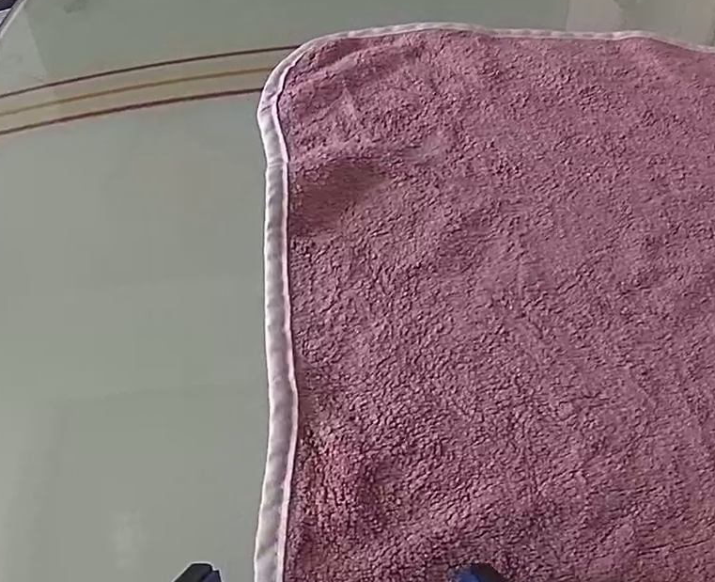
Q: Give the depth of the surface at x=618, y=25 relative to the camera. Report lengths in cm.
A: It's 36.5 centimetres away.
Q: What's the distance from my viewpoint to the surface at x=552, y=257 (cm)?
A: 24.1 centimetres.
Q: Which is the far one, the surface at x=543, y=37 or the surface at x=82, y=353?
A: The surface at x=543, y=37 is deeper.
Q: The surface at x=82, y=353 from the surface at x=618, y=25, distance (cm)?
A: It's about 32.9 centimetres.
